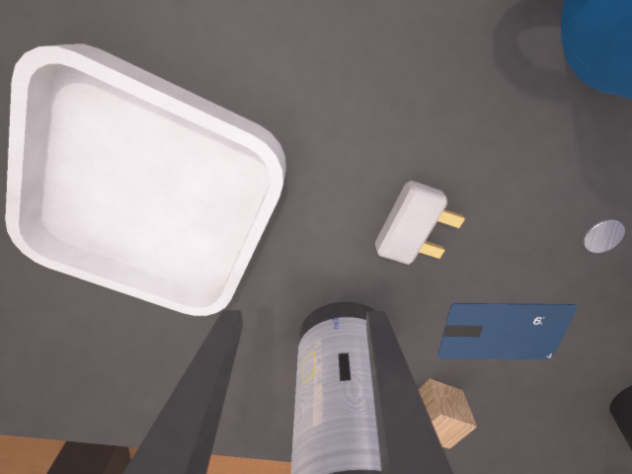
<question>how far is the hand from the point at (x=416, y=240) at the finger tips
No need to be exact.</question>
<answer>0.09 m</answer>
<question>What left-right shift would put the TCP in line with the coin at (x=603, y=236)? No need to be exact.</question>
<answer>right 0.17 m</answer>
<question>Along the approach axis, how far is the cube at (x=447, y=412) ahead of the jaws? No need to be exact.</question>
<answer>0.05 m</answer>
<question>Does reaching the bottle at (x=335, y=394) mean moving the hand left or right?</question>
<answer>right</answer>
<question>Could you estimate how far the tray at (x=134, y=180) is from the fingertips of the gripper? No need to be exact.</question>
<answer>0.13 m</answer>
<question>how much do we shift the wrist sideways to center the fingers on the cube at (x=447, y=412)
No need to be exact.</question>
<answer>right 0.10 m</answer>
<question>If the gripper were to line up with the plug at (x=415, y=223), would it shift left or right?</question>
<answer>right</answer>
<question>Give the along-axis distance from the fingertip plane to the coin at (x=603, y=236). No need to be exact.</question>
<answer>0.08 m</answer>
